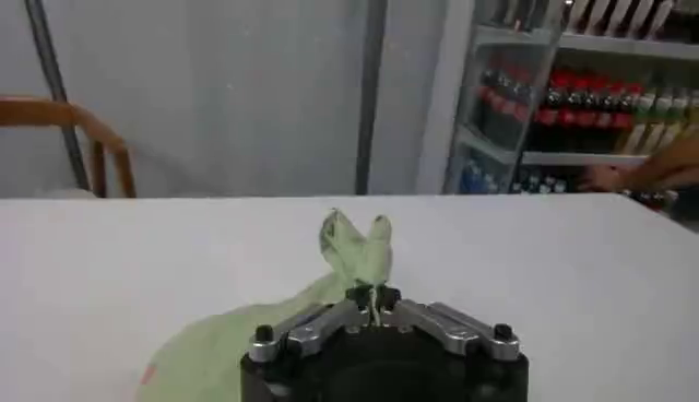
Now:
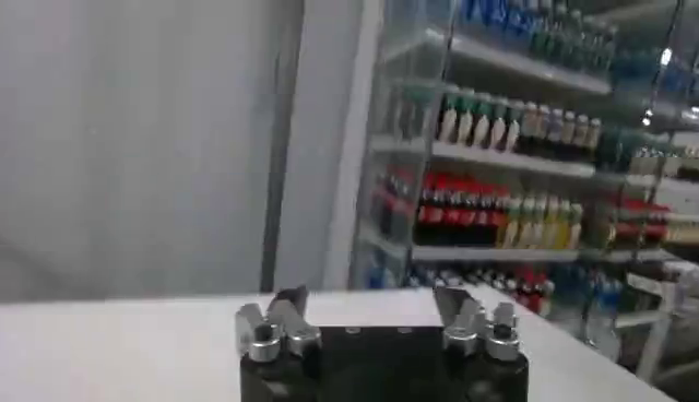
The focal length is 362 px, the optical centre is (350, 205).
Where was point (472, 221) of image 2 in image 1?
[592, 123]
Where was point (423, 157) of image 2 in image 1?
[546, 52]
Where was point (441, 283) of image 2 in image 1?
[546, 189]
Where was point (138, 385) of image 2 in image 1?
[320, 267]
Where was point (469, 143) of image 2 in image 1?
[601, 29]
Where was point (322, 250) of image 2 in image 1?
[415, 155]
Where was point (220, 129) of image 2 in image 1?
[314, 31]
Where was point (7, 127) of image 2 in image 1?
[130, 43]
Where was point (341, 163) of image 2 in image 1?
[438, 62]
